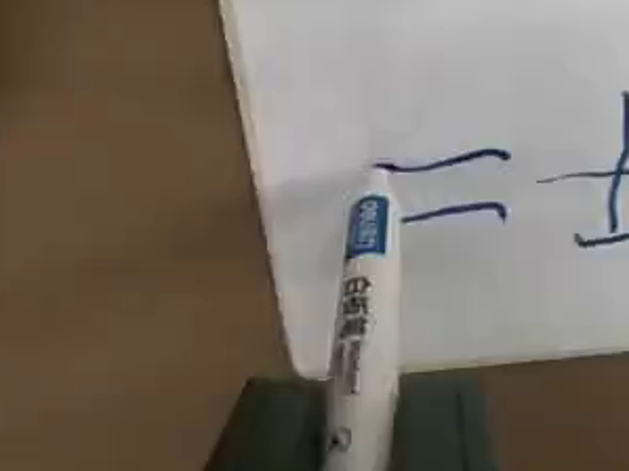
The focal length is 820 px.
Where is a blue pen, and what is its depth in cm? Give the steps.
Location: (364, 347)
Edge pixels: (330, 376), (397, 381)
Apparent span = √((397 - 330)² + (381 - 376)²) = 67 px
Real span ≈ 1.2 cm
Distance from the camera = focal length × real span / apparent span = 820 × 1.2 / 67 = 14.7 cm
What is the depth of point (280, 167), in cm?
25.5
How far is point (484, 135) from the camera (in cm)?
25.2
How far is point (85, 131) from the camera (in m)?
0.250
